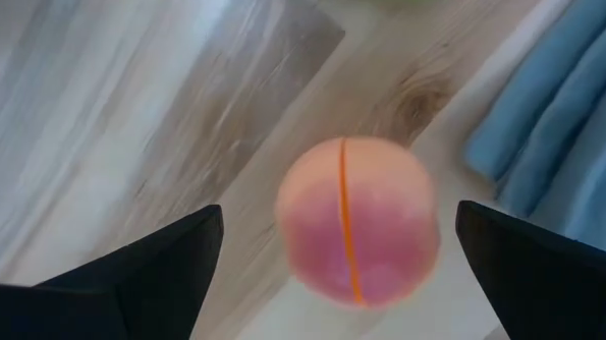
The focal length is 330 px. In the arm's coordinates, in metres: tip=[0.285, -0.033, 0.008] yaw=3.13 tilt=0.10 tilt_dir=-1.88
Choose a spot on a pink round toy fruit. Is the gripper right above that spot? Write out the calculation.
Pink round toy fruit: at (355, 207)
Where the gripper would land: (338, 217)
Gap right in the image ≈ 0.002 m
Gap up in the image ≈ 0.012 m
Image right, in the arm's axes = (cos(yaw), sin(yaw)) = (cos(3.13), sin(3.13)) = (-1.000, 0.012)
Image up, in the arm's axes = (-sin(yaw), cos(yaw)) = (-0.012, -1.000)
Move = gap right × image right + gap up × image up = 0.002 × (-1.000, 0.012) + 0.012 × (-0.012, -1.000) = (-0.002, -0.012) m
Target = tip + move = (0.285, -0.033) + (-0.002, -0.012) = (0.283, -0.045) m
Distance to move = √((-0.002)² + (-0.012)²) = 0.012 m
Lined up (within 0.02 m)? 0.012 < 0.02, so yes
